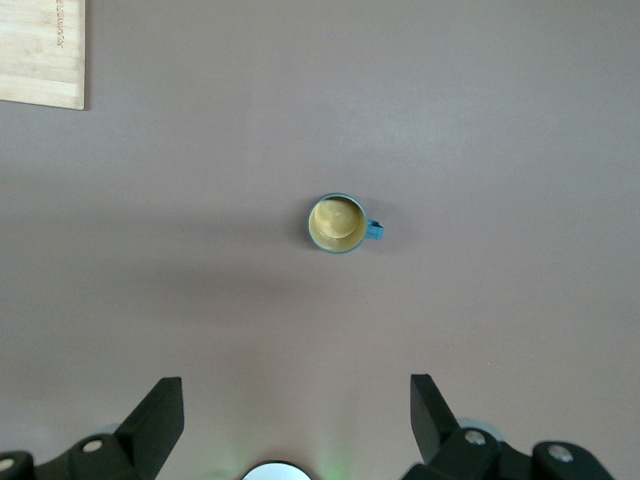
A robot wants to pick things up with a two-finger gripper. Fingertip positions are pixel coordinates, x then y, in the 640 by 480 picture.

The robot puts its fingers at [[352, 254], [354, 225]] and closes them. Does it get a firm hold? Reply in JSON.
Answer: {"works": false, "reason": "slips"}

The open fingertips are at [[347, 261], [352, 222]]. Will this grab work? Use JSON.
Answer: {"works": false, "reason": "slips"}

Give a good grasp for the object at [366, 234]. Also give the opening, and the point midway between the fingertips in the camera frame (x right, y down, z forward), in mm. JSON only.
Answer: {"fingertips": [[346, 228], [362, 250]], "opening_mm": 42, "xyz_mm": [48, -4, 595]}

